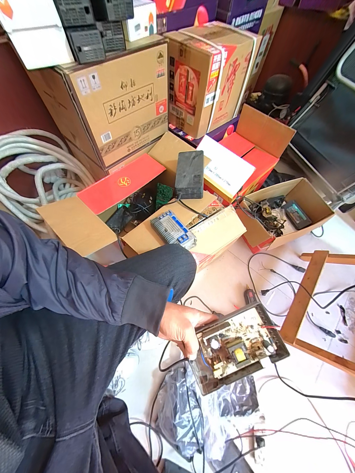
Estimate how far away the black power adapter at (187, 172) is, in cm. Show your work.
Opposite edges: (190, 151), (188, 199)
Actual size ≈ 19.5 cm
Size in pixels = √((190 − 188)² + (199 − 151)²) = 48 px
Focal length ≈ 170 px
Distance = focal length × actual size / size in pixels = 170 × 19.5 / 48 = 69.1 cm
